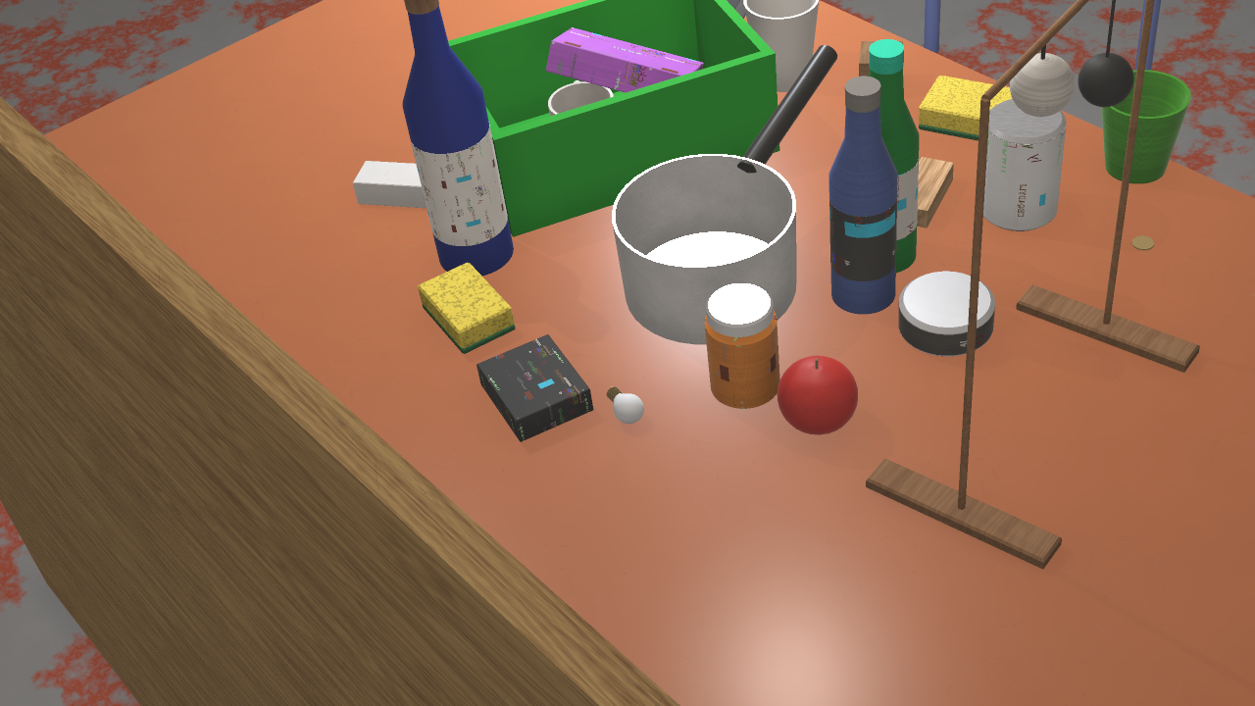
### Please estimate how far the bottle located at (863, 207) lies from the cup located at (1150, 130). Say it as you would aloud.
Thirty-three centimetres.

### What distance is the cup located at (1150, 130) from the camera at? Say it as you would aloud.
One hundred fifty-one centimetres.

### Guess how far the can located at (943, 313) is from the lens. Say it as you would aloud.
One hundred forty centimetres.

### So how far away from us is the bottle located at (863, 207) in this picture? Say it as you would aloud.
One hundred thirty-eight centimetres.

### Is the ball located at (1043, 85) set back farther from the camera than the surface at (445, 61)? True or false?
False.

### The surface at (971, 5) closer than 670 centimetres to the lens? True or false?
True.

### Is the surface at (183, 472) further back in the scene than the surface at (913, 270)? True or false?
False.

### Let me check the distance from the ball located at (1043, 85) to the can located at (943, 313). Say it as you would aloud.
Thirty-eight centimetres.

